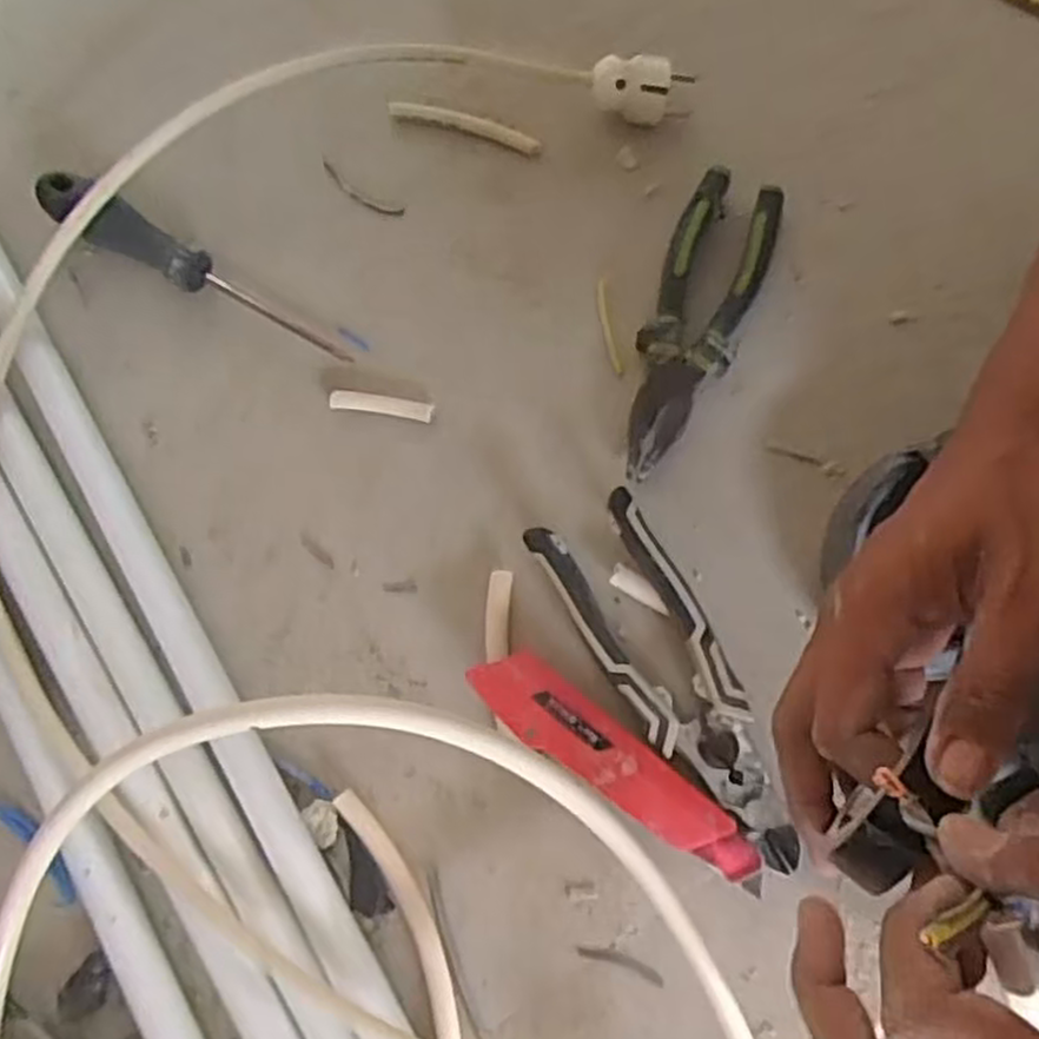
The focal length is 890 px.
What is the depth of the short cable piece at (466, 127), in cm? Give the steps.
Opposite edges: (388, 104), (541, 147)
Physical size parallel to the image plane ~ 9.4 cm
Size in pixels = sqrt((541 - 388)**2 + (147 - 104)**2) = 159 px
Distance from the camera = focal length * physical size / size in pixels = 890 * 9.4 / 159 = 52.6 cm
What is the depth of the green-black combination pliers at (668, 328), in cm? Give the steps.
Opposite edges: (729, 177), (626, 473)
Physical size parallel to the image plane ~ 16.6 cm
Size in pixels = sqrt((729 - 626)**2 + (473 - 177)**2) = 313 px
Distance from the camera = focal length * physical size / size in pixels = 890 * 16.6 / 313 = 47.2 cm
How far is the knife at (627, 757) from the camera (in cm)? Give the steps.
Opposite edges: (486, 664), (750, 877)
Physical size parallel to the image plane ~ 15.7 cm
Size in pixels = sqrt((750 - 486)**2 + (877 - 664)**2) = 339 px
Distance from the camera = focal length * physical size / size in pixels = 890 * 15.7 / 339 = 41.2 cm
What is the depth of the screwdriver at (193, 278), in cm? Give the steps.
Opposite edges: (52, 173), (342, 360)
Physical size parallel to the image plane ~ 18.5 cm
Size in pixels = sqrt((342 - 52)**2 + (360 - 173)**2) = 345 px
Distance from the camera = focal length * physical size / size in pixels = 890 * 18.5 / 345 = 47.7 cm
